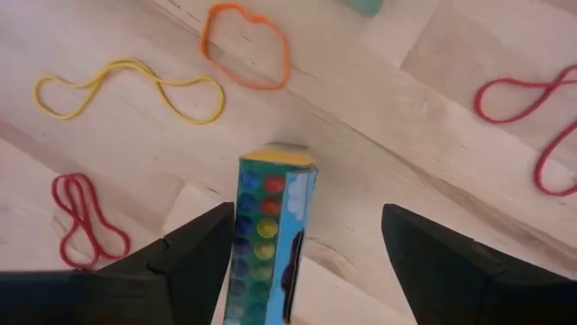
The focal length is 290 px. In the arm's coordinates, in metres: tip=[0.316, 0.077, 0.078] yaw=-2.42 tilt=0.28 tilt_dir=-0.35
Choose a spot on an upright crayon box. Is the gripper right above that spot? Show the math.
Upright crayon box: at (270, 236)
Going straight down, the gripper lands at: (319, 176)
Error right in the picture: about -0.016 m
Error up in the picture: about -0.007 m
Picture right, in the arm's axes = (cos(yaw), sin(yaw)) = (cos(-2.42), sin(-2.42)) = (-0.751, -0.661)
Picture up, in the arm's axes = (-sin(yaw), cos(yaw)) = (0.661, -0.751)
Move = error right * picture right + error up * picture up = -0.016 * (-0.751, -0.661) + (-0.007) * (0.661, -0.751) = (0.007, 0.016) m
Target = tip + move = (0.316, 0.077) + (0.007, 0.016) = (0.323, 0.093) m
Distance to move = sqrt(0.007^2 + 0.016^2) = 0.017 m
Lined up (within 0.02 m)? 0.017 < 0.02, so yes
